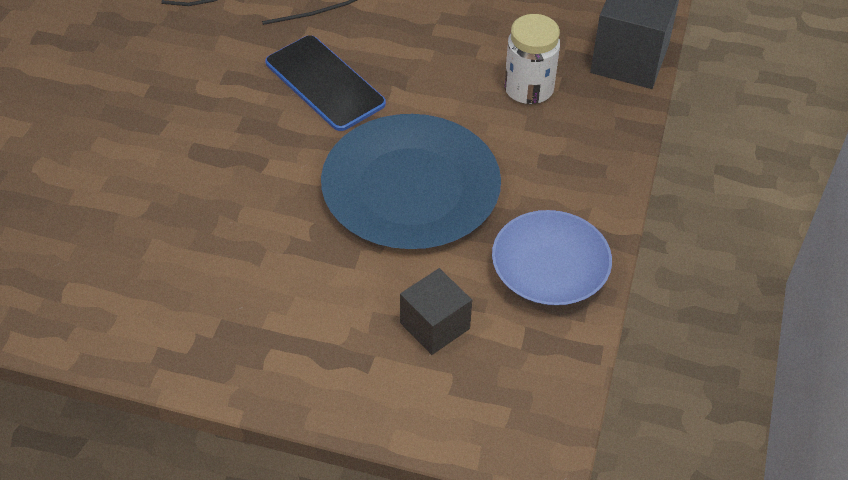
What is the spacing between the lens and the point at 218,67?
4.956 feet

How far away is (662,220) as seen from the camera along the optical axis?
7.952 feet

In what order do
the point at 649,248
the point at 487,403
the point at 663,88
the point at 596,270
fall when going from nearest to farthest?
1. the point at 487,403
2. the point at 596,270
3. the point at 663,88
4. the point at 649,248

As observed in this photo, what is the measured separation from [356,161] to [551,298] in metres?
0.281

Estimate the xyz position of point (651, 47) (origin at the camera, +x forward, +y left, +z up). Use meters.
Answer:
(1.449, -0.266, 0.225)

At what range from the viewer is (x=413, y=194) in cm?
138.3

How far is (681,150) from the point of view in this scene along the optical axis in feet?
8.337

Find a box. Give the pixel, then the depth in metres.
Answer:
(633, 40), 1.451 metres

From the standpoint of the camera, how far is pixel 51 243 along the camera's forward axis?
52.63 inches

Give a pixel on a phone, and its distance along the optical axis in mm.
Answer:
(325, 83), 1484 mm

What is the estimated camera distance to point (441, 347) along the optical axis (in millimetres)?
1258

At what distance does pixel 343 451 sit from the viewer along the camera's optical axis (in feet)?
3.887

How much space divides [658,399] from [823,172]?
2.193 ft

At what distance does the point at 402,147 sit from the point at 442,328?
278mm

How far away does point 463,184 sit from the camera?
54.81 inches

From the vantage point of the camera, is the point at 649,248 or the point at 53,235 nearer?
the point at 53,235

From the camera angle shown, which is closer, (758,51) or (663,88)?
(663,88)

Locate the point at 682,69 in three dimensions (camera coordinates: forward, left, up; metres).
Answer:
(2.691, -0.561, 0.370)

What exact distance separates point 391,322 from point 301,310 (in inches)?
3.73
